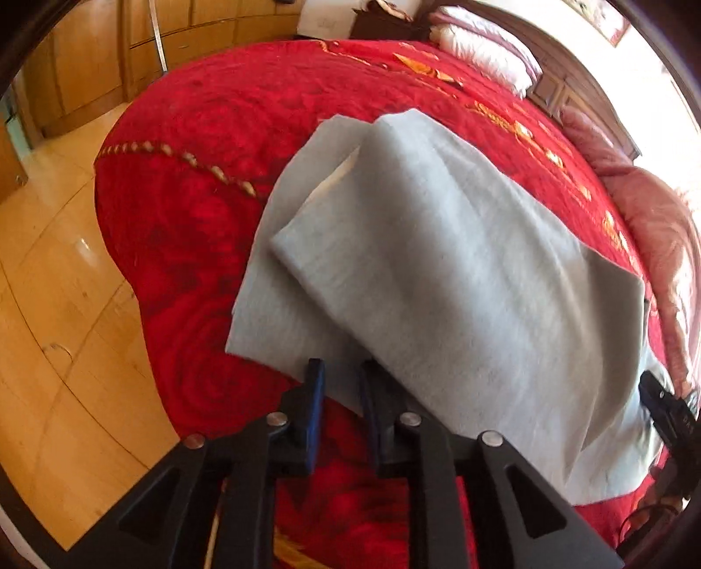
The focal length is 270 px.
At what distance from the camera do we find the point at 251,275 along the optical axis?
0.11 meters

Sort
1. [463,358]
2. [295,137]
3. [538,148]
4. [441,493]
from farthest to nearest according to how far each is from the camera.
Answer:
[538,148], [295,137], [463,358], [441,493]

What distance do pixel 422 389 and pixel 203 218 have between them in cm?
12.1

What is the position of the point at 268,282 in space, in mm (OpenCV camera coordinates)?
(-28, -6, 105)

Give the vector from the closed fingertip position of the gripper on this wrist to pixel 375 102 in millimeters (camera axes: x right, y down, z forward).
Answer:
(27, -179, 26)

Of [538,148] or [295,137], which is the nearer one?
[295,137]

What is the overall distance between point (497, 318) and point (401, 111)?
0.522ft

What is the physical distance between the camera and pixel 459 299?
98 millimetres

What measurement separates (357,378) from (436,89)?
1.066 feet

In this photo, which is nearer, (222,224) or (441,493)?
(441,493)

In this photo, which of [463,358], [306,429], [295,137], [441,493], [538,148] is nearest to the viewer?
[441,493]

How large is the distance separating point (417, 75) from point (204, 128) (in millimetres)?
300

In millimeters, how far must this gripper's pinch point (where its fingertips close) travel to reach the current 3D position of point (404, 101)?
208

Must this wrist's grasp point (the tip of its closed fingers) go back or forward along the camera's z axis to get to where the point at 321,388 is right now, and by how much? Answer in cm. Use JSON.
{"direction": "back", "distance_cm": 3.6}

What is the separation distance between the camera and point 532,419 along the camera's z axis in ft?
0.32

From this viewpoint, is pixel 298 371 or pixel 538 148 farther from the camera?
pixel 538 148

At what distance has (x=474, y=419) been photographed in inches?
3.70

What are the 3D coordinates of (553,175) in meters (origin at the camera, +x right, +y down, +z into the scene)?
(0.275, -0.158, 0.233)

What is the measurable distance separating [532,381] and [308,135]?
0.17 metres

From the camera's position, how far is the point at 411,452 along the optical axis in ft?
0.21

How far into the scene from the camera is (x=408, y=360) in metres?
0.10

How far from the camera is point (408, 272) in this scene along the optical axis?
0.335 feet

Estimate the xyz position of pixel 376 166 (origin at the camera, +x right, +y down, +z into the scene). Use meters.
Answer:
(0.016, -0.058, 0.106)

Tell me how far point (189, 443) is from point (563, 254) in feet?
0.69

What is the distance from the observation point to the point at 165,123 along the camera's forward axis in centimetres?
10.5

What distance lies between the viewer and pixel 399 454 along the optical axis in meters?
0.07

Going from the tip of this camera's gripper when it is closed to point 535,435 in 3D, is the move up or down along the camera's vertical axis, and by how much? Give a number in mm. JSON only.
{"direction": "down", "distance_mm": 35}
